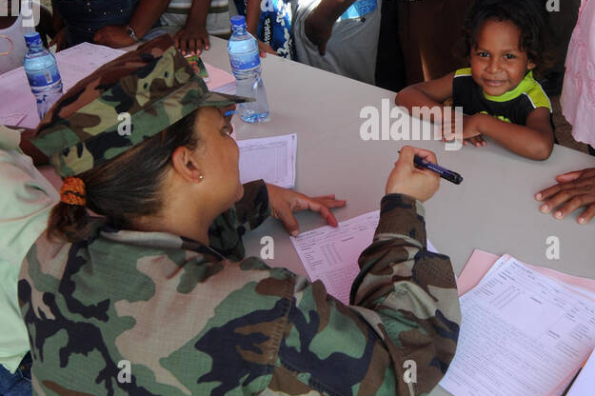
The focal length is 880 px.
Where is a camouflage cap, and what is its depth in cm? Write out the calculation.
Position in the image: (125, 105)
Edges: (40, 149), (201, 65)
Apparent size = sqrt((201 - 40)^2 + (149 - 65)^2) = 182 px
Actual size: about 22.2 cm
Depth = focal length * actual size / apparent size = 880 * 22.2 / 182 = 107.3 cm
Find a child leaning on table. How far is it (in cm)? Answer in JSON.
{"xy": [496, 78], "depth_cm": 181.2}
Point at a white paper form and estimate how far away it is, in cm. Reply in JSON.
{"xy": [520, 343], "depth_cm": 124.6}
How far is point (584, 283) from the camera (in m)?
1.343
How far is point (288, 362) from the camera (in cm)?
101.1
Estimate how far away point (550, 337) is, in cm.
125.2
